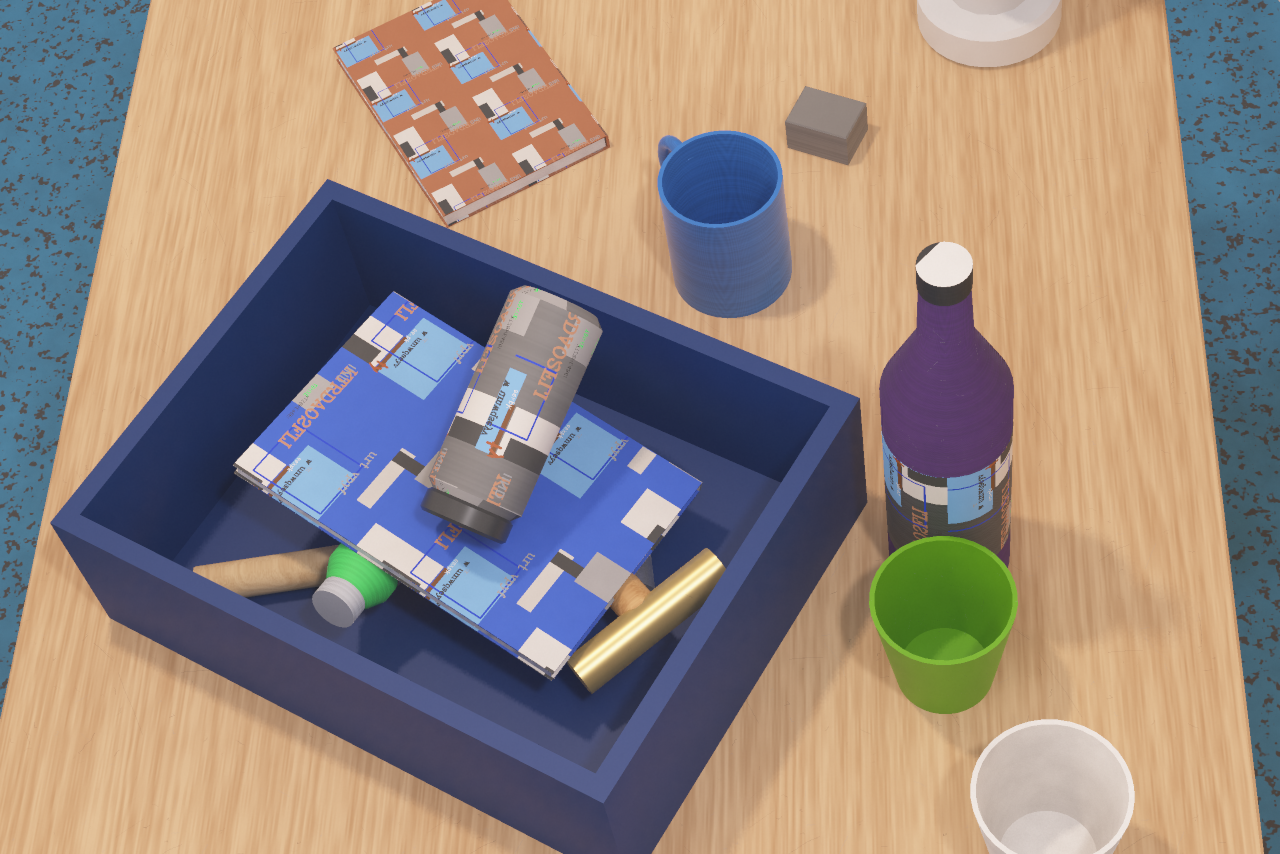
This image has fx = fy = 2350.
Prompt: How much extra depth does the block seen at (826, 125) have over the jar seen at (511, 412)? Tell me briefly.
Response: by 0.27m

Prompt: i need the depth for the mug seen at (722, 194)
Tell me briefly.
Response: Looks like 1.62m.

Prompt: The book seen at (387, 456) closer than 3m to the lens? (Y/N)
Response: Y

Prompt: How much is the distance from the mug seen at (722, 194) to the book seen at (387, 456)? Tell me briefly.
Response: Looks like 0.32m.

Prompt: what is distance of pixel (312, 265) to the camera
Tell me briefly.
Response: I'd say 1.56m.

Prompt: Estimate depth: pixel (543, 353). Tell me briefly.
Response: About 1.39m.

